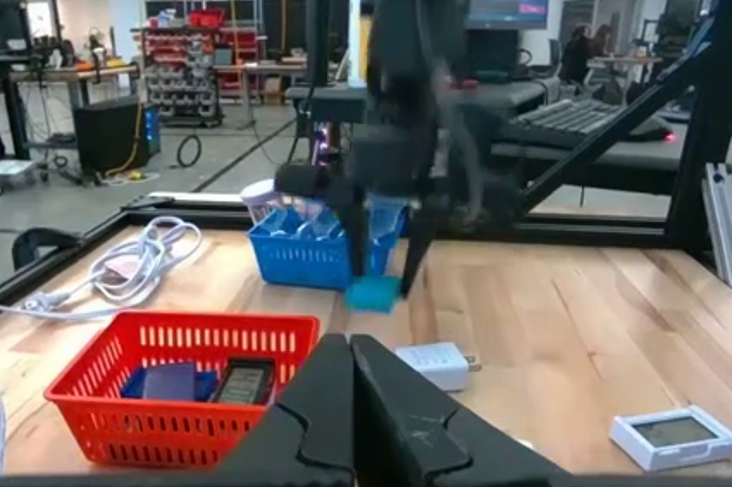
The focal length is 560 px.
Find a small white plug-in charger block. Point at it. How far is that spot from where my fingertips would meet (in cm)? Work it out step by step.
Where the fingertips would meet: at (354, 357), depth ≈ 11.0 cm
Small white plug-in charger block: at (674, 437), depth ≈ 34.3 cm
Ahead = object depth − fingertip depth = 34.3 − 11.0 = 23.3 cm
Right of the fingertips ≈ 22.1 cm
Down from the fingertips ≈ 9.2 cm
Total distance = √(ahead² + right² + down²) = √(23.3² + 22.1² + 9.2²) = 33.4 cm
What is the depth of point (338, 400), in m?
0.08
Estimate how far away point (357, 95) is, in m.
1.08
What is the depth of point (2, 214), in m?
3.51
